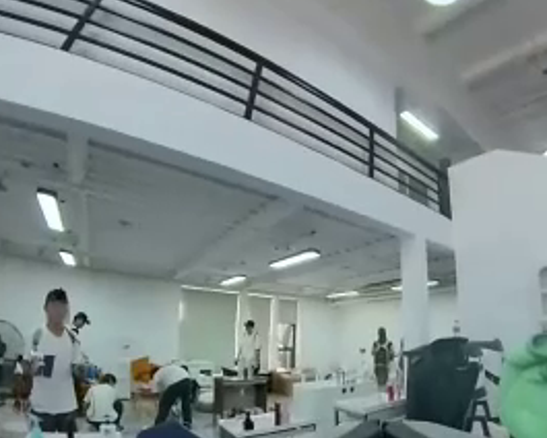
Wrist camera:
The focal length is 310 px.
**Report the depth value at the green cloth @ [537, 403].**
Roughly 0.11 meters.

**Which sits further from the lens, point [195, 259] or point [461, 203]?**
Point [195, 259], it's more distant.

**Which is nearer to the camera, would you say: point [98, 215] or point [504, 329]?**
Point [504, 329] is in front.

**What's the distance to point [232, 153] from the camera position?**
2.37 meters or so.

**What is the depth value of point [244, 211]?**
Maybe 3.67 meters.

**From where this photo was taken, how far away is point [180, 424]?**
It's 1.17 meters away.

**Say how far point [461, 203] is from the green cloth @ [537, 403].**
Approximately 4.40 meters.

